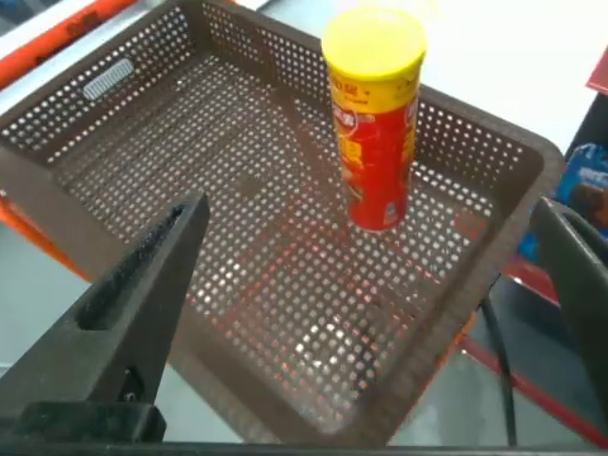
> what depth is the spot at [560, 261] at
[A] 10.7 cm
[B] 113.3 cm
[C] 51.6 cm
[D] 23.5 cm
A
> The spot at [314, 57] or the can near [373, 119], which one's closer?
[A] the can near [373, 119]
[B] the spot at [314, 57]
A
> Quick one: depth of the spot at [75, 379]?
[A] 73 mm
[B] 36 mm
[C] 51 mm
A
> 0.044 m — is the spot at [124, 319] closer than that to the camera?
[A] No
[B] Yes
A
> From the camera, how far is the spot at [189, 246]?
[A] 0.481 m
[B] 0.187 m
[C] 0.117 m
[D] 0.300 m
C
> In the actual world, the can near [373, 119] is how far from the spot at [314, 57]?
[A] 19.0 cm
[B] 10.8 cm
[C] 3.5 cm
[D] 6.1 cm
A
